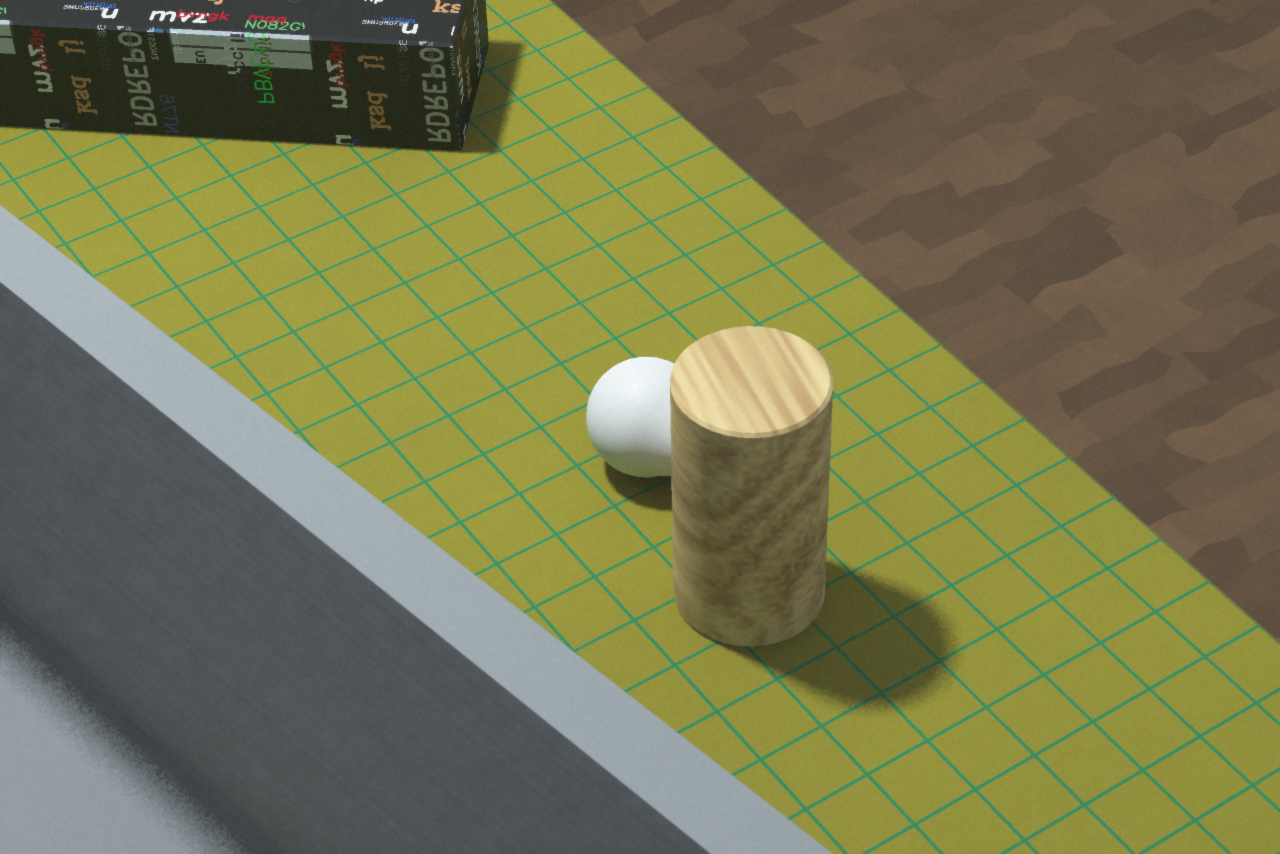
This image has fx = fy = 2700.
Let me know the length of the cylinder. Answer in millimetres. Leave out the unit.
72
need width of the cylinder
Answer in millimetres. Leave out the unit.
33
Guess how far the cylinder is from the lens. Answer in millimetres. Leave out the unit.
555
